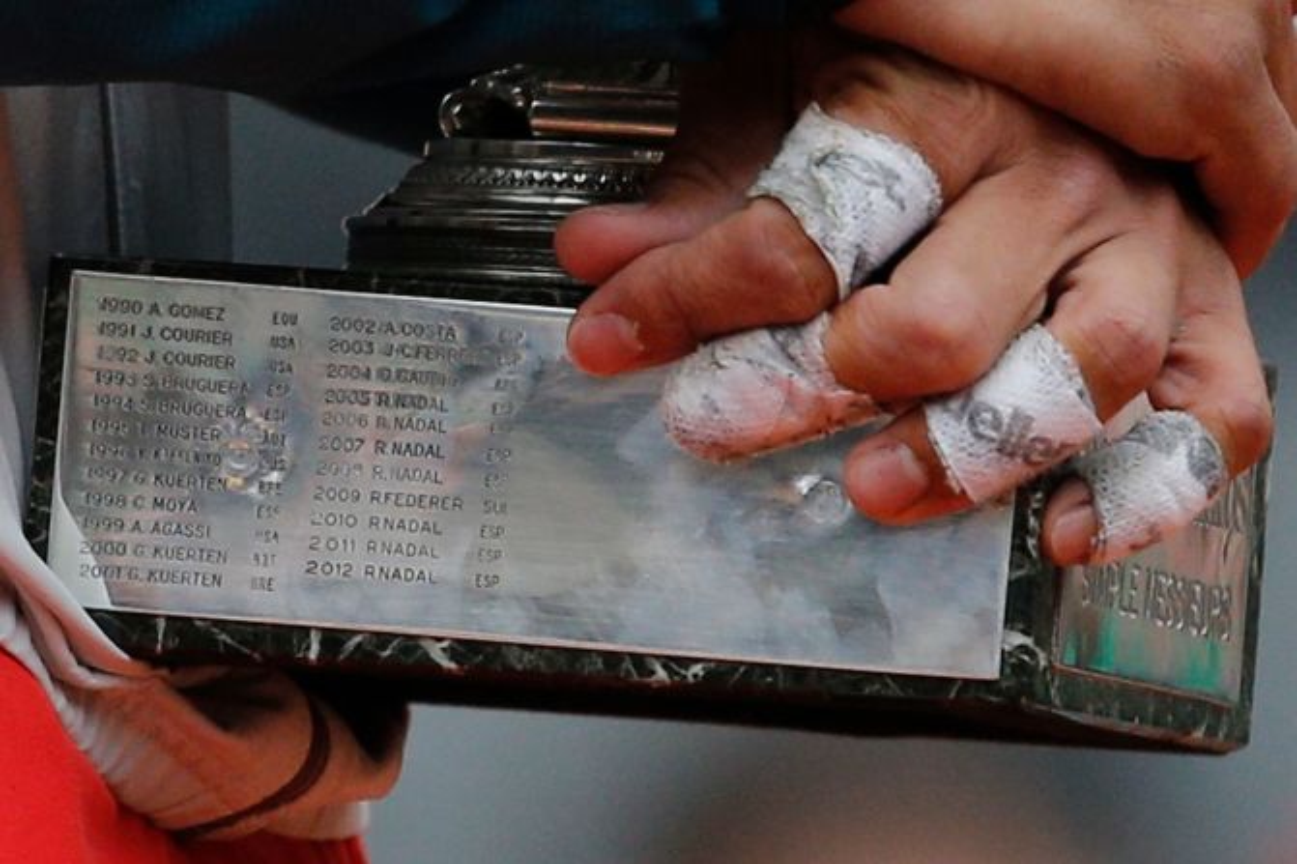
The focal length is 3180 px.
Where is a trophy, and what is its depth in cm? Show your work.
Location: (561, 489)
Edges: (49, 354), (1247, 673)
Apparent span = sqrt((1247 - 49)^2 + (673 - 354)^2) = 1240 px
Physical span ≈ 23.1 cm
Distance = focal length * physical span / apparent span = 3180 * 23.1 / 1240 = 59.2 cm
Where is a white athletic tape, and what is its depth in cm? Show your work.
Location: (758, 393)
Edges: (662, 408), (868, 397)
Apparent span = sqrt((868 - 662)^2 + (408 - 397)^2) = 206 px
Physical span ≈ 3.7 cm
Distance = focal length * physical span / apparent span = 3180 * 3.7 / 206 = 57.1 cm
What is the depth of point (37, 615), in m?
0.587
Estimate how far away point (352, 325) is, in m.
0.589
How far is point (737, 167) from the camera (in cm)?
59.4
